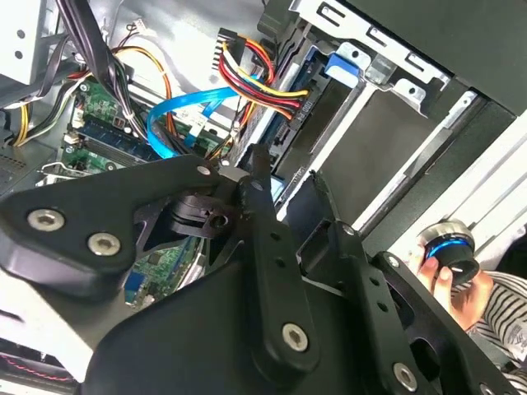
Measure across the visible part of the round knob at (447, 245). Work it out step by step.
Physical span: about 8.0 cm
Edge pixels: (442, 220), (455, 284)
Span in the image = sqrt((455 - 442)^2 + (284 - 220)^2) = 65 px
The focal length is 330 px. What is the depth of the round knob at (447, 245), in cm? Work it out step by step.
Distance = focal length * physical span / span in the image = 330 * 8.0 / 65 = 40.6 cm
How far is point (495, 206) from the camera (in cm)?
39.8
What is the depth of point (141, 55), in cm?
29.8
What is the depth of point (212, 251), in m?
0.109
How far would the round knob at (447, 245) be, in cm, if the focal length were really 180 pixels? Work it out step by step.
Distance = focal length * physical span / span in the image = 180 * 8.0 / 65 = 22.2 cm
